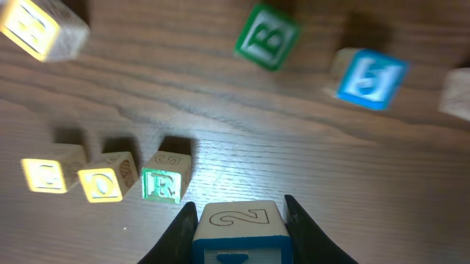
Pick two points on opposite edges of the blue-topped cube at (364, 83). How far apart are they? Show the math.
Actual size ≈ 3.1 cm
Edges: (357, 104), (375, 52)
Size in the image = √((375 - 357)² + (104 - 52)²) = 55 px
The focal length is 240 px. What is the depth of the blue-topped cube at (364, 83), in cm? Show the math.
Distance = focal length · actual size / size in the image = 240 · 3.1 / 55 = 13.5 cm
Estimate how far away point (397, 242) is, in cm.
21.4
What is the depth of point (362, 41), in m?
0.162
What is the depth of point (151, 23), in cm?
16.9
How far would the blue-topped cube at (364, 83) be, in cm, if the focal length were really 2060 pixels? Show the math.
Distance = focal length · actual size / size in the image = 2060 · 3.1 / 55 = 116.1 cm
